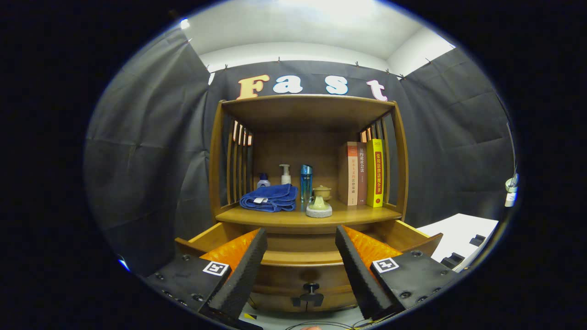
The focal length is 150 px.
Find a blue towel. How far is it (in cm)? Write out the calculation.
Position in the image: (280, 194)
Edges: (240, 200), (296, 197)
Apparent size = √((296 − 240)² + (200 − 197)²) = 56 px
Real size ≈ 20.8 cm
Depth = focal length × real size ÷ apparent size = 150 × 20.8 ÷ 56 = 55.7 cm
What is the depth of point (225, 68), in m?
1.168
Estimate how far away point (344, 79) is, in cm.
117.3
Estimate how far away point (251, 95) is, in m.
1.110
